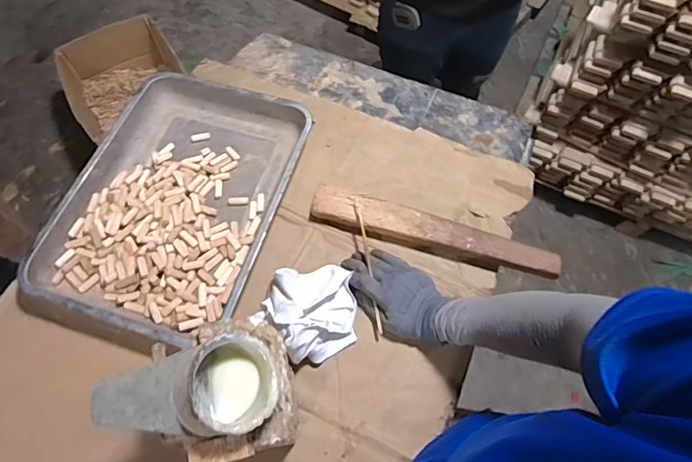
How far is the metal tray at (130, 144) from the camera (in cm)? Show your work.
Endpoints: (214, 83), (107, 339)
Actual size: about 40.5 cm
Size in the image = sqrt((214 - 107)^2 + (339 - 83)^2) = 277 px
Focal length: about 460 px
Depth = focal length * actual size / size in the image = 460 * 40.5 / 277 = 67.3 cm
